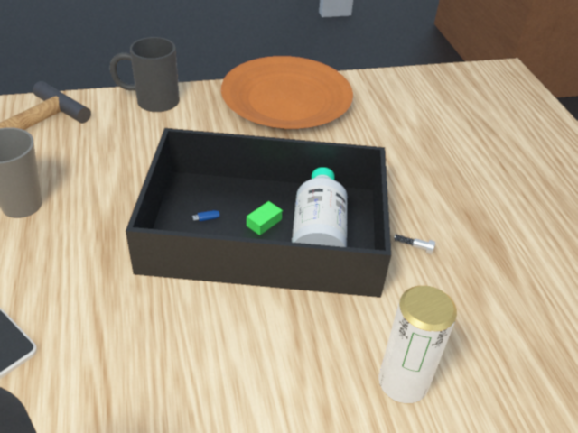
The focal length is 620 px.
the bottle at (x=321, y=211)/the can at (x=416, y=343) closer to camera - The can
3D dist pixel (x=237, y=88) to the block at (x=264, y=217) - 13 inches
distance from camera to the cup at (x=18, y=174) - 30 inches
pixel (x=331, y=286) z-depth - 29 inches
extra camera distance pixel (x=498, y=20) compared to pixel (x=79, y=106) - 60 inches
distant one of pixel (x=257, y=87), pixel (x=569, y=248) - Pixel (x=257, y=87)
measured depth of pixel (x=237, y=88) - 41 inches
